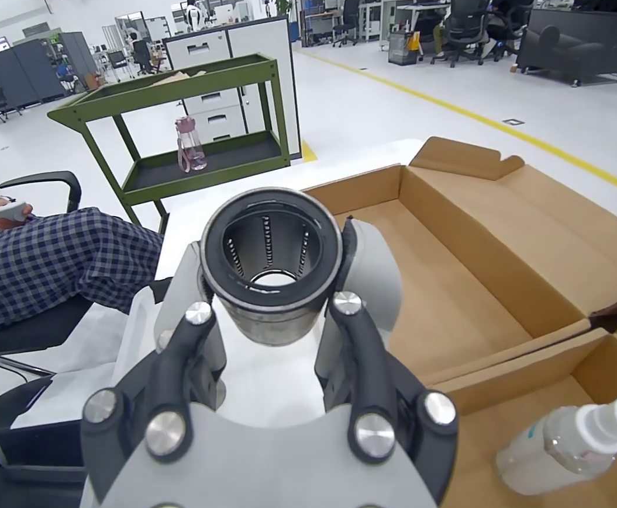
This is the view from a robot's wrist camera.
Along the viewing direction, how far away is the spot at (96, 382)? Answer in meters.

Approx. 0.567 meters

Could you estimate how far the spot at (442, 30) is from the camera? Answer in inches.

Approx. 134.7 inches

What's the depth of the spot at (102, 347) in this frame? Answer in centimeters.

Approx. 100.2 centimeters

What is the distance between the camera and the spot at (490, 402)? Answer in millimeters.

Approx. 258 millimeters

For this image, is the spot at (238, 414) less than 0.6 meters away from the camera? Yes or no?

Yes

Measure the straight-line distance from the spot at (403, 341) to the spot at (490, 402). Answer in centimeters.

Approx. 9.2 centimeters

